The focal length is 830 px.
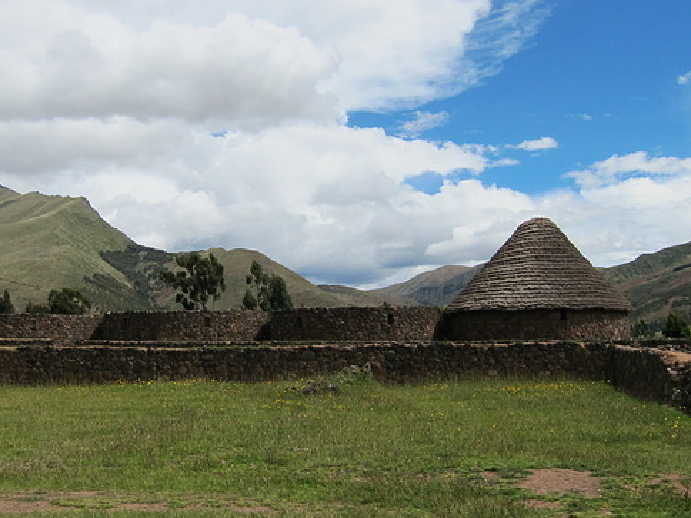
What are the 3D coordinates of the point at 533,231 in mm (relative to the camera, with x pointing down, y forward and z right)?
(-883, 27483, 6156)

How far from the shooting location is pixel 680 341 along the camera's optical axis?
24320 mm

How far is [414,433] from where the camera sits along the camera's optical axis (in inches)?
485

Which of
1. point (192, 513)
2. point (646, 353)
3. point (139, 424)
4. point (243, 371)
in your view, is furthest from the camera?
point (243, 371)

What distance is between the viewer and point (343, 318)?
26.4m

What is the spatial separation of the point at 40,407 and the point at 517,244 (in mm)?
16293

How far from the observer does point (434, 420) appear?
13701 mm

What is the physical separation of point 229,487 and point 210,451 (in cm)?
222

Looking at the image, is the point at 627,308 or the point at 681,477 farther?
the point at 627,308

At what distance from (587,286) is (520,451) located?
51.3ft

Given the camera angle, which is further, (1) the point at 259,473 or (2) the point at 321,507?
(1) the point at 259,473

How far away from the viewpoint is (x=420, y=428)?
12.8 meters

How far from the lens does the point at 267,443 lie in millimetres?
11714

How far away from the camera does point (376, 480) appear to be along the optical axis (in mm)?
9140

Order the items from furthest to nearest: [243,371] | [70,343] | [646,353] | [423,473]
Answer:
[70,343]
[243,371]
[646,353]
[423,473]

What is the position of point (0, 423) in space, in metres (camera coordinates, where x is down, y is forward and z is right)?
(2.82, 14.11, -5.92)

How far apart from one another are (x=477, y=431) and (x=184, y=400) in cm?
728

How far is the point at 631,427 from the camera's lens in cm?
1258

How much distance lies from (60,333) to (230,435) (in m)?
20.1

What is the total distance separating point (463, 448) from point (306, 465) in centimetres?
215

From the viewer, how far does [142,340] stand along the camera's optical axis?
2755 cm

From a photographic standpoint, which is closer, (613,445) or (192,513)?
(192,513)

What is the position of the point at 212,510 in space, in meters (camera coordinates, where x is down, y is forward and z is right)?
(2.45, 8.05, -1.30)
